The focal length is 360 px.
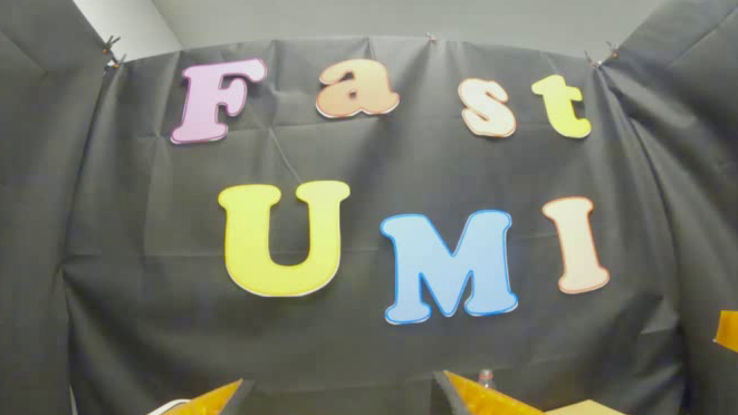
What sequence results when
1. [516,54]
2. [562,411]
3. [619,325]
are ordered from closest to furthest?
[562,411] < [619,325] < [516,54]

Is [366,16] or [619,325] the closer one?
[619,325]

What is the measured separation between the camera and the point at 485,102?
3.720 feet

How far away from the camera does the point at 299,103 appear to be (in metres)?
1.06

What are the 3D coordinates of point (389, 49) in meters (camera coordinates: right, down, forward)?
(0.085, -0.653, 1.183)

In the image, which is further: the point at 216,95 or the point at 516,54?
the point at 516,54

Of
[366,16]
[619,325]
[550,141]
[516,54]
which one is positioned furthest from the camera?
[366,16]

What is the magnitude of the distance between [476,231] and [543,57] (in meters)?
0.96

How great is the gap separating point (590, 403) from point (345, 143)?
118.3 centimetres

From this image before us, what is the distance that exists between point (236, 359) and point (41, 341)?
1.862ft

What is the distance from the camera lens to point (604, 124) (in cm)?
114.1

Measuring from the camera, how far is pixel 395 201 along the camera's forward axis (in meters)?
0.99

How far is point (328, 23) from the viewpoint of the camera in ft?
7.83

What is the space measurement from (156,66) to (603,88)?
5.837 feet

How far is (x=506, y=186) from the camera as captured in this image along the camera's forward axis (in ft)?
3.42

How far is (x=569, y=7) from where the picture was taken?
6.281 ft

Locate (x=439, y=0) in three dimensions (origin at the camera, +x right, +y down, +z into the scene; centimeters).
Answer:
(54.9, -170.3, 214.5)

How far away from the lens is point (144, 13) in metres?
1.73

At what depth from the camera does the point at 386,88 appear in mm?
1106

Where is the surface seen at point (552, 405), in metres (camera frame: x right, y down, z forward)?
(0.567, 0.648, 0.800)

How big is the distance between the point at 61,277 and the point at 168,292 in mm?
370

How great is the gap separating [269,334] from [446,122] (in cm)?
87.9

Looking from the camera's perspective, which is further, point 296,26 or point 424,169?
point 296,26
